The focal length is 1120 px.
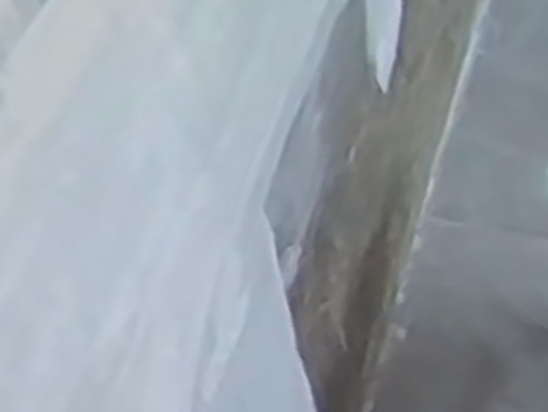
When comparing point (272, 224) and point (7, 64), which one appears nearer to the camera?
point (7, 64)

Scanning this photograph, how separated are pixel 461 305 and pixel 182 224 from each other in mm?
922

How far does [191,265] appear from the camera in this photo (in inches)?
34.70

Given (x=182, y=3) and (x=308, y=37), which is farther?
(x=308, y=37)

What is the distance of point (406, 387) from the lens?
5.384 feet

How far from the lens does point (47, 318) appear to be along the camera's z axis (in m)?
0.673

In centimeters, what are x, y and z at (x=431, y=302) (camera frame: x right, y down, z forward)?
(24.1, 14.7, 170.6)

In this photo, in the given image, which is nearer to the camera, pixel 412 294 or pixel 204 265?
pixel 204 265

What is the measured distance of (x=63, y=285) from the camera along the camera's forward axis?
26.90 inches

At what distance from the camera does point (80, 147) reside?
67.0 cm

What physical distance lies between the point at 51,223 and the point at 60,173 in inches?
1.15

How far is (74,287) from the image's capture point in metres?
0.699

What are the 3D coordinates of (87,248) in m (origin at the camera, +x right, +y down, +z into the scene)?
(-0.116, 0.027, 0.708)

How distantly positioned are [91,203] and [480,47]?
4.691ft

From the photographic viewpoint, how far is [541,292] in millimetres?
1682

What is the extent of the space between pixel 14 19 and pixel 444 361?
1.191 metres

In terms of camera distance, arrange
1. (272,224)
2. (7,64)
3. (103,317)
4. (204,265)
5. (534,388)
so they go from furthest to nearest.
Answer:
(534,388) → (272,224) → (204,265) → (103,317) → (7,64)

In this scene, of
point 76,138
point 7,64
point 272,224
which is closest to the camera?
point 7,64

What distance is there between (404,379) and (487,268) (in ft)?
0.732

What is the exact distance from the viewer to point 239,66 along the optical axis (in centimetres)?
89.4

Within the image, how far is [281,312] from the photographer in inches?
45.06

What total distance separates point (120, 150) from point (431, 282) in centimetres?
107.1

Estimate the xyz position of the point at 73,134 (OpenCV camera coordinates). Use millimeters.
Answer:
(-117, -42, 660)
